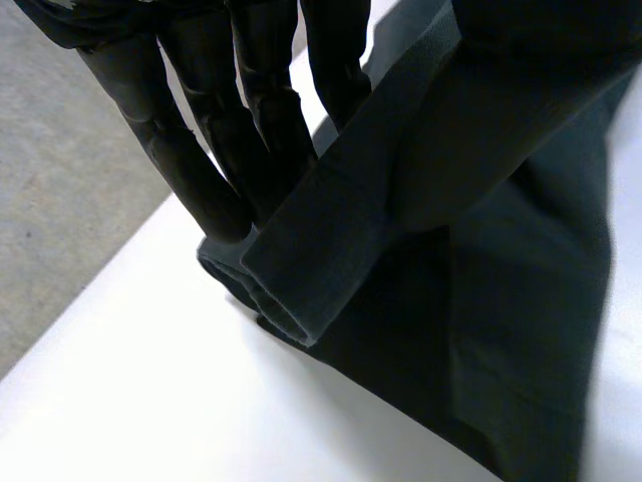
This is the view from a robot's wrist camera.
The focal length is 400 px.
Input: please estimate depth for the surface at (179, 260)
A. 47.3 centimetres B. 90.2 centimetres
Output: A
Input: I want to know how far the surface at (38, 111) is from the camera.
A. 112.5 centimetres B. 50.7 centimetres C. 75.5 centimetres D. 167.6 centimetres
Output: B
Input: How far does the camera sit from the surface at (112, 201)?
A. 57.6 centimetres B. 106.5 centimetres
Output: A
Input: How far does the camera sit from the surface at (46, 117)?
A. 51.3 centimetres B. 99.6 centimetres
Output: A
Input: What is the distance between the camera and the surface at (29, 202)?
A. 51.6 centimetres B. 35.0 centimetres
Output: A
